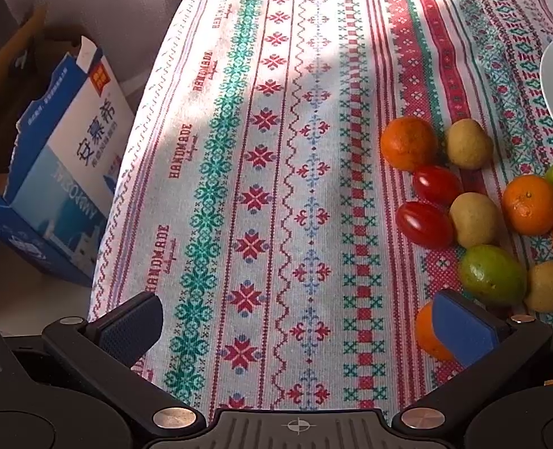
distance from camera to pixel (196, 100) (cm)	27.1
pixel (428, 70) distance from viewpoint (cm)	26.7
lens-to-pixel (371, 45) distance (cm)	28.6
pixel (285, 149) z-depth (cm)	24.8
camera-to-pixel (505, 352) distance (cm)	7.7
